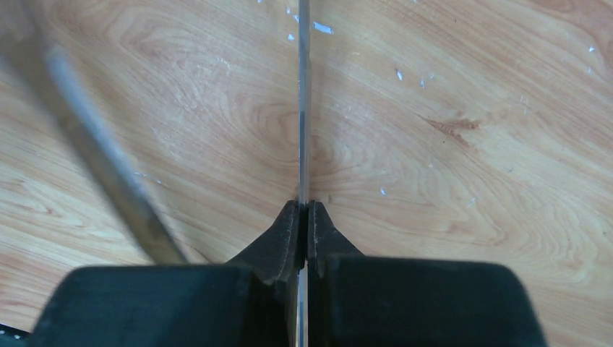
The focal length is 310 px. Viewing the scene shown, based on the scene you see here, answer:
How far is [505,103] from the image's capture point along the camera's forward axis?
0.138 m

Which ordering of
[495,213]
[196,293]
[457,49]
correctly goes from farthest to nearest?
[495,213] → [457,49] → [196,293]

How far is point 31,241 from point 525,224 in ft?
0.823

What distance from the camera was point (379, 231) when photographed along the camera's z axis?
0.518 feet

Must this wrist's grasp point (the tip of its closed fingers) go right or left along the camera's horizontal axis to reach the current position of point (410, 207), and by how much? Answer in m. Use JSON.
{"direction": "right", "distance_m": 0.059}

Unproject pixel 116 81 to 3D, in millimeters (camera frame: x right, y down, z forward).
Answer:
(-78, -38, 129)

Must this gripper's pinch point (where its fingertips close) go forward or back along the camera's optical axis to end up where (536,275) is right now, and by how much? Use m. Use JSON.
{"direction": "forward", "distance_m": 0.022}

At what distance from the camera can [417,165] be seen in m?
0.147

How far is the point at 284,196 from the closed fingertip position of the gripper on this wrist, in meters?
0.007

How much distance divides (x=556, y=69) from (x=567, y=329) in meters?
0.156

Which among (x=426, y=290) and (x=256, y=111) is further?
(x=256, y=111)

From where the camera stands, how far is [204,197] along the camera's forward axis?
0.486ft

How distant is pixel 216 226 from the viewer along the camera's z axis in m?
0.154

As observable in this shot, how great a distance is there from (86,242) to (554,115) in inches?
9.15

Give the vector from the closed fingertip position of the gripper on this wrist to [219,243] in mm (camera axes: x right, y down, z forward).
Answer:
(-37, 18, 7)

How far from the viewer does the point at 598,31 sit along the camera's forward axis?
0.425ft

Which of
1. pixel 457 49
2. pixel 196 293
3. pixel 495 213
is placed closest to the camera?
pixel 196 293

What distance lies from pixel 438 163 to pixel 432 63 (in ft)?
0.151

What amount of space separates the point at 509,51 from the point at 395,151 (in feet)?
0.207

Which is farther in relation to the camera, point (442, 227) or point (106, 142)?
point (442, 227)

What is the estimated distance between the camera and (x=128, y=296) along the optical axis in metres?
0.032

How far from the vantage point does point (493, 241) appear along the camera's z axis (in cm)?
16.3

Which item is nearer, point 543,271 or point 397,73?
point 397,73

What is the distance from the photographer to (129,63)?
0.127 meters

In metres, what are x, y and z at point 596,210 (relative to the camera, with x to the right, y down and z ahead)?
(0.151, 0.020, 0.159)

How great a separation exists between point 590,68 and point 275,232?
0.153 m

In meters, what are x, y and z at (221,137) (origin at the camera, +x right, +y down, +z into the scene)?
(-0.037, -0.015, 0.139)
